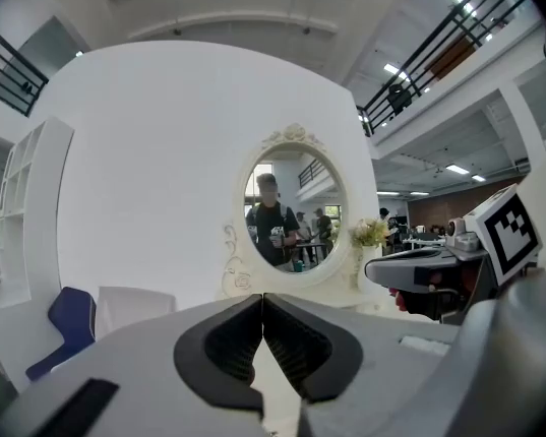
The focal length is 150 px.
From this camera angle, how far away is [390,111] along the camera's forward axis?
2.34m

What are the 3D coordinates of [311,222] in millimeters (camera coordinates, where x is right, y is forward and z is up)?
(170, 665, -16)

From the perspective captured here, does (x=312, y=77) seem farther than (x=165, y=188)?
Yes

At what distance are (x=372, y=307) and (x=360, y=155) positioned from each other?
73.2 cm

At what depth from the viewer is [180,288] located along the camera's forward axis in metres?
0.57

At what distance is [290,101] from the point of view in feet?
2.22

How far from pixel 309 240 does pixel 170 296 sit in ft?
2.17

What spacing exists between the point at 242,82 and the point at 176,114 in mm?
387

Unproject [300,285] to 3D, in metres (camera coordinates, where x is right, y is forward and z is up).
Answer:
(0.113, 0.594, -0.270)

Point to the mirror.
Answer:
[294,209]

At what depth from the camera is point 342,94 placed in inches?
30.57

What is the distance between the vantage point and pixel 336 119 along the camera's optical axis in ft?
2.38

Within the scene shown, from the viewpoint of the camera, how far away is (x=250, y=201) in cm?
61.4

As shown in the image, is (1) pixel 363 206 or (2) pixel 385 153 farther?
(2) pixel 385 153

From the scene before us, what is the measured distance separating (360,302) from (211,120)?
1016mm

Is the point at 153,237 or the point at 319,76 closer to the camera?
the point at 153,237

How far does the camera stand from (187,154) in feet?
1.92

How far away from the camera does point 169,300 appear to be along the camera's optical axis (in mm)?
534
